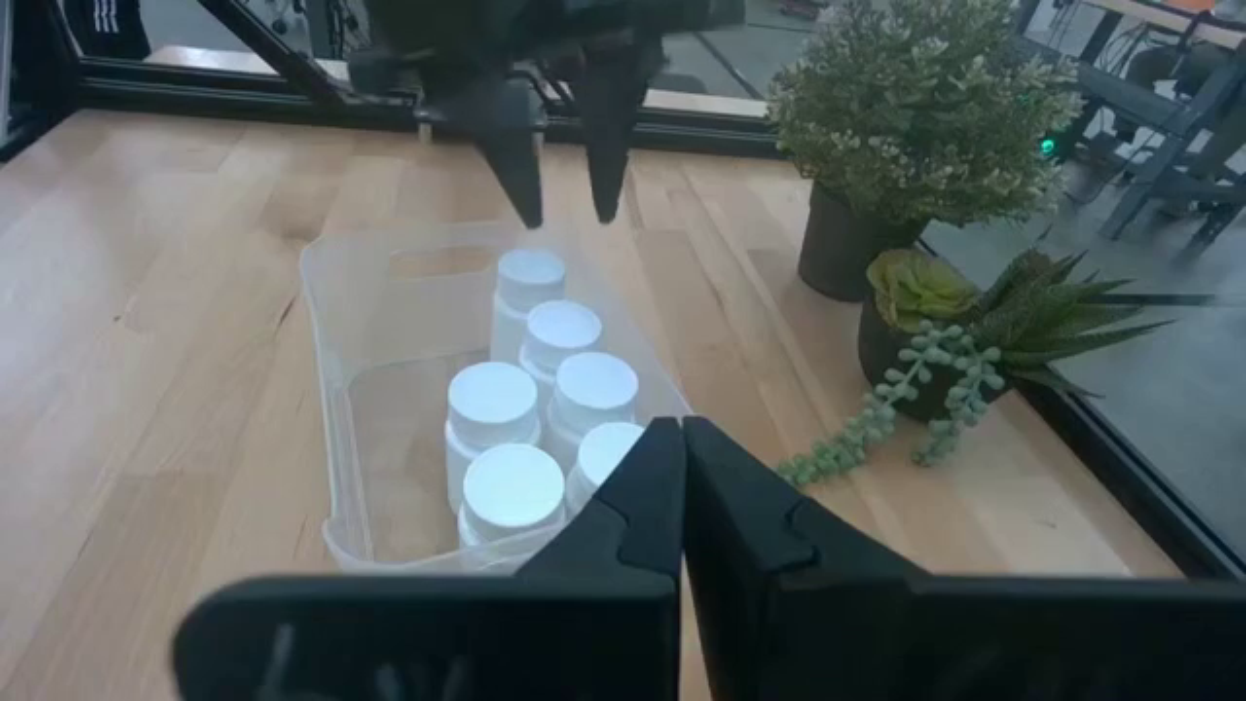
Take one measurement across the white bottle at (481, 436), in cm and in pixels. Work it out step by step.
Physical size ≈ 3.8 cm
Opposite edges: (446, 438), (540, 435)
Apparent size = √((540 − 446)² + (438 − 435)²) = 94 px
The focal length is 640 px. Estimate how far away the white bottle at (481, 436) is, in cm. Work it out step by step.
Depth = focal length × physical size / apparent size = 640 × 3.8 / 94 = 25.9 cm
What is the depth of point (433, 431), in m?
0.331
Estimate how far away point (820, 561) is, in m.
0.060
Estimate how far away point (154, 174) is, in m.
0.490
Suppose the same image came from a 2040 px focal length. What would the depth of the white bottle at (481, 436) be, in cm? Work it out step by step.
Depth = focal length × physical size / apparent size = 2040 × 3.8 / 94 = 82.5 cm
